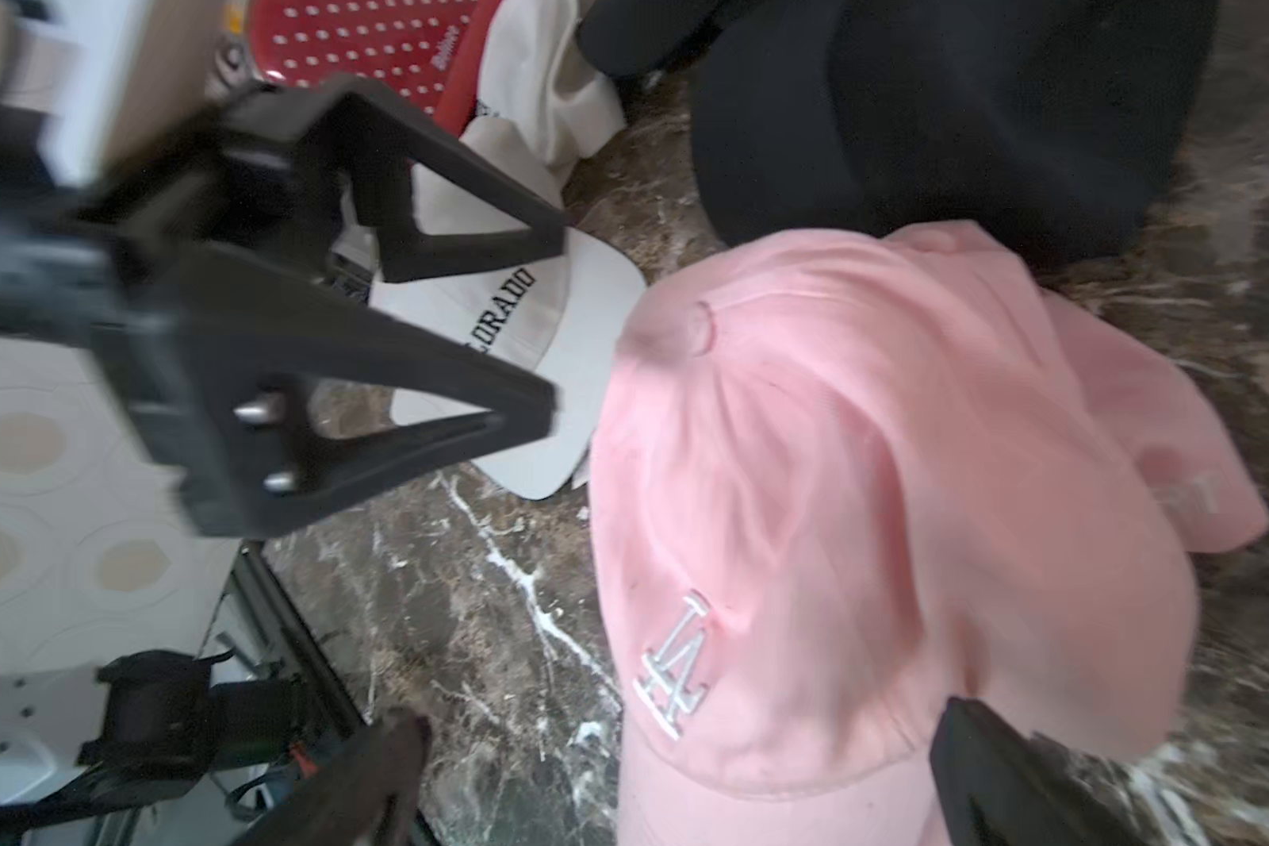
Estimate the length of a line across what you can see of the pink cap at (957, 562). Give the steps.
Actual size ≈ 19.5 cm
Endpoints: (599, 582), (1231, 547)
Apparent size = sqrt((1231 - 599)^2 + (582 - 547)^2) = 633 px
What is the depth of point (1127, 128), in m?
0.169
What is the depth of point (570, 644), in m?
0.320
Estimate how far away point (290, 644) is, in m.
0.522
